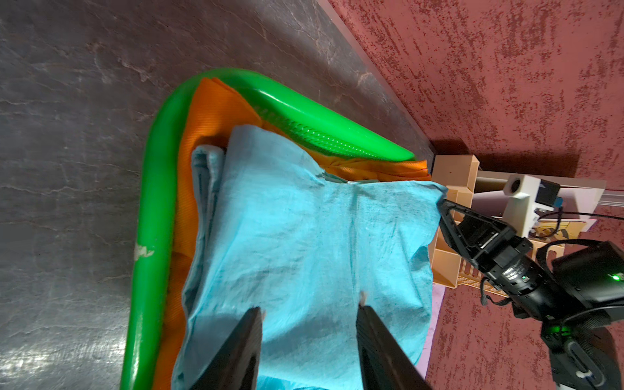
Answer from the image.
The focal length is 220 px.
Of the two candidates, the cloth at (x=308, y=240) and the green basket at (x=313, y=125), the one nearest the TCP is the cloth.
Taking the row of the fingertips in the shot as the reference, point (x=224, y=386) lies below it.
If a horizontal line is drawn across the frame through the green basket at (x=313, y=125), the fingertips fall below it.
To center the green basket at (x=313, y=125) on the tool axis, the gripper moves 0.3 cm right and 4.8 cm up.
